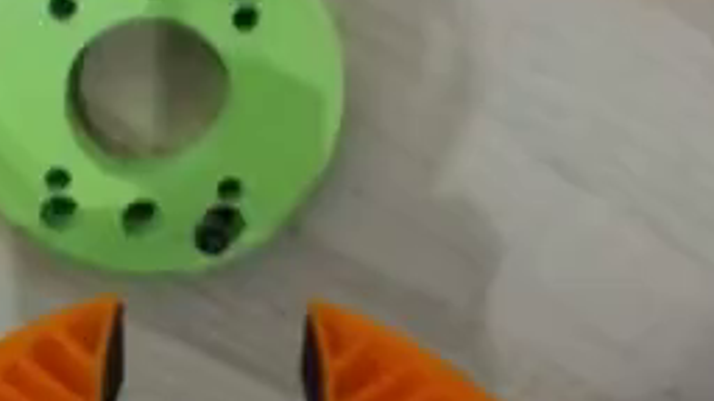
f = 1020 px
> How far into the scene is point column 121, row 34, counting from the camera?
approximately 232 mm
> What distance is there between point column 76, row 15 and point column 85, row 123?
approximately 33 mm
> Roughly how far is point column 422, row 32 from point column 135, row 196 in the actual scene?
approximately 78 mm
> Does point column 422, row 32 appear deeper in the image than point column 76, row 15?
yes
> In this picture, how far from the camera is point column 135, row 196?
approximately 228 mm
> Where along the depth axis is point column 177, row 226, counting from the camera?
approximately 232 mm
